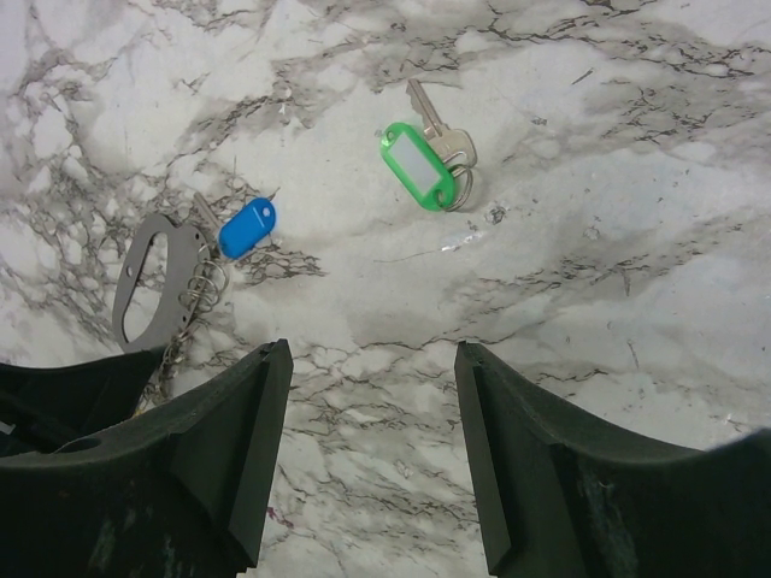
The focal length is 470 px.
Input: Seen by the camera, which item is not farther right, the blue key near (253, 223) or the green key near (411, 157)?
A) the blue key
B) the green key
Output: A
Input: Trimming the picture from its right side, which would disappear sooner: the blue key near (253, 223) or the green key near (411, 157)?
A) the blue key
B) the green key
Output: B
